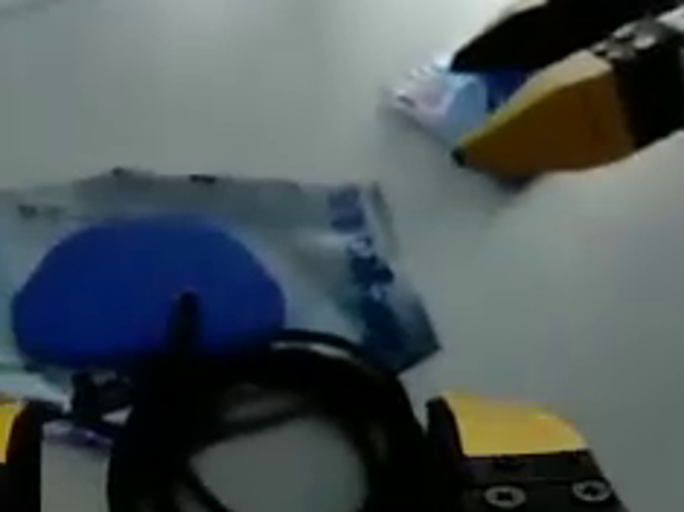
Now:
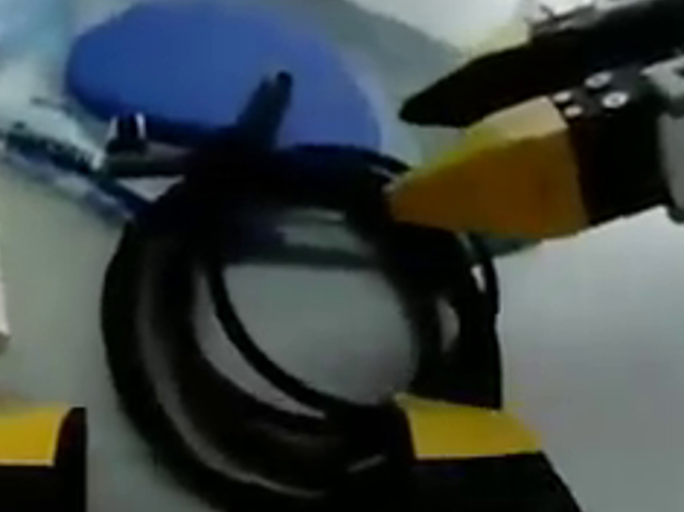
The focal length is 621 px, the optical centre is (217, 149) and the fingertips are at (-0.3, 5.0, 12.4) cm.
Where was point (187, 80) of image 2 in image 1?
[114, 311]
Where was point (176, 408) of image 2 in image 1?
out of view
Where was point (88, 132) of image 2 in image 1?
[52, 381]
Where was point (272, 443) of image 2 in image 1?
out of view
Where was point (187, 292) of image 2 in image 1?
[171, 486]
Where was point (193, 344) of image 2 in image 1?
out of view
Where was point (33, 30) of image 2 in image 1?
out of view
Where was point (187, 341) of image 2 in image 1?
out of view
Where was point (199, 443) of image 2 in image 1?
out of view
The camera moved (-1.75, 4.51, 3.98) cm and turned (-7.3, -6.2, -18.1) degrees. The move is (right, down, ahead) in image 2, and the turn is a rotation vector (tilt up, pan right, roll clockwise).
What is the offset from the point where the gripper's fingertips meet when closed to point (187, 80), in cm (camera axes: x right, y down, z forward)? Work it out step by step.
In image 1: (114, 311)
Lens distortion: small
Without the rotation = (114, 311) rotated by (7.3, 6.2, 18.1) degrees = (151, 200)
Disparity in y = 200 - 80 = 120 px
Pixels from centre = 200 - 149 = 51 px
Depth = (focal length · move down - pixels from centre · move ahead) / disparity = (621 · 4.51 - 51 · 3.98) / 120 = (2800.71 - 202.98) / 120 = 2597.73 / 120 = 21.6 cm
Right of the camera = (x - centre x) · depth / focal length = (187 - 217) · 21.6 / 621 = -1.0 cm
Down from the camera = (y - centre y) · depth / focal length = (80 - 149) · 21.6 / 621 = -2.4 cm
From the fingertips = (right, down, depth) - fingertips = (-1.0, -2.4, 21.6) - (-0.3, 5.0, 12.4) = (-0.7, -7.4, 9.2) cm
Between the fingers? no
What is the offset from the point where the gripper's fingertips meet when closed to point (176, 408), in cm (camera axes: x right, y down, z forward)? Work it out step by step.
In image 1: out of view, so can't triangulate
Depth by eye ≈ 13.8 cm
Right of the camera ≈ -1.0 cm
Down from the camera ≈ 6.2 cm
From the fingertips = (right, down, depth) - fingertips = (-1.0, 6.2, 13.8) - (-0.3, 5.0, 12.4) = (-0.7, 1.2, 1.4) cm
Between the fingers? maybe
